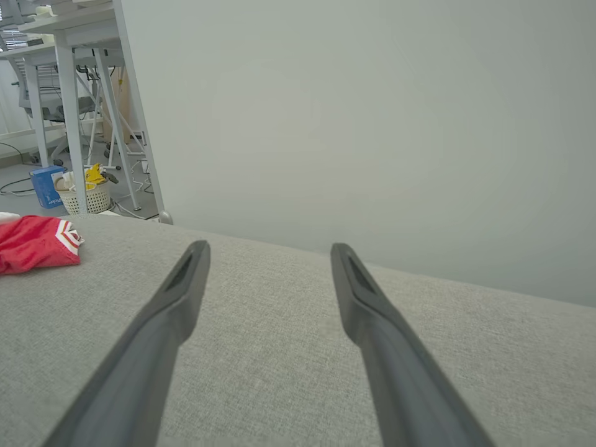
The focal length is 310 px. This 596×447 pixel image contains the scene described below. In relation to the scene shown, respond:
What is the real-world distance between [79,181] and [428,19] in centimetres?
122.5

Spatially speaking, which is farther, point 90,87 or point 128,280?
point 90,87

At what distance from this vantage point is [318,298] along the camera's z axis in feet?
0.973

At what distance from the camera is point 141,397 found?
5.7cm

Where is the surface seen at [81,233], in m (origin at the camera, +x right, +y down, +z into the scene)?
(-0.327, 0.015, 0.422)

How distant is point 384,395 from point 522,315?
0.296m

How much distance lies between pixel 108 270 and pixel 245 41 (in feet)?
1.432

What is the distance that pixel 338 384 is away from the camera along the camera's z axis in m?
0.211

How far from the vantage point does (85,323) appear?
250 mm

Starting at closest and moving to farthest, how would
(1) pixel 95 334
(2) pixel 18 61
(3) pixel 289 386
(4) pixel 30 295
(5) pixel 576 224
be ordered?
(3) pixel 289 386, (1) pixel 95 334, (4) pixel 30 295, (5) pixel 576 224, (2) pixel 18 61

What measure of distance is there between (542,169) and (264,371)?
45.6 centimetres

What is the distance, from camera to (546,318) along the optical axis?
0.956 feet

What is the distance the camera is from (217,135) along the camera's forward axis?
62.5cm

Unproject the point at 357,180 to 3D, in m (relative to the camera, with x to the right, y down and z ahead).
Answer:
(0.103, -0.074, 0.549)

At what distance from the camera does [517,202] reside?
47.2 centimetres

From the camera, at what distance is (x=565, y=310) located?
30.9 cm

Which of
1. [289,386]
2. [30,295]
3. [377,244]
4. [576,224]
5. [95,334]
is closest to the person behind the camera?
[289,386]

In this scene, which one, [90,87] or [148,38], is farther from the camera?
[90,87]

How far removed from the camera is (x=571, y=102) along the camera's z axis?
40.1 cm

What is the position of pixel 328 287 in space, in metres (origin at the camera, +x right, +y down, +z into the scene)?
(0.030, 0.066, 0.317)

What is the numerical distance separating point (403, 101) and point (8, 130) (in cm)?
342.8

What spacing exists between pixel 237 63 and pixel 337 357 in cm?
51.6

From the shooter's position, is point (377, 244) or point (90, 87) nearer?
point (377, 244)
